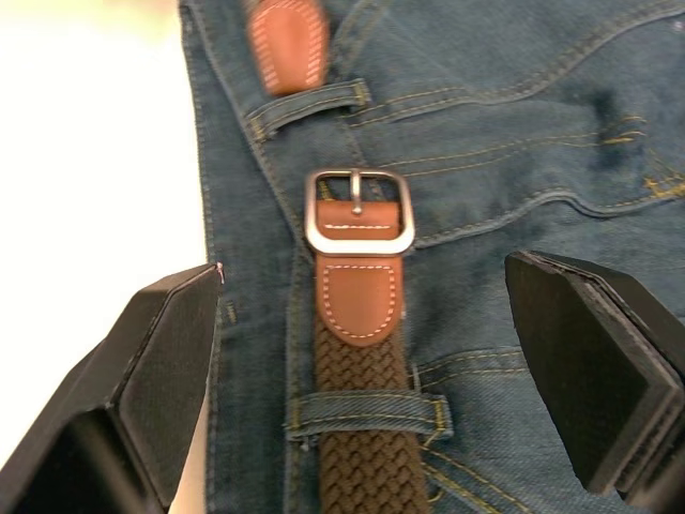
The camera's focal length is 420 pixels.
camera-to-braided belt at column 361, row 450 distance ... 0.120 metres
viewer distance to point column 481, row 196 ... 0.174 metres
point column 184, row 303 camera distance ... 0.079 metres
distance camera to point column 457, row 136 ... 0.191 metres
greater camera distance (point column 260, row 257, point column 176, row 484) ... Point column 260, row 257
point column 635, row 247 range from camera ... 0.158 metres
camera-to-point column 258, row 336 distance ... 0.151 metres
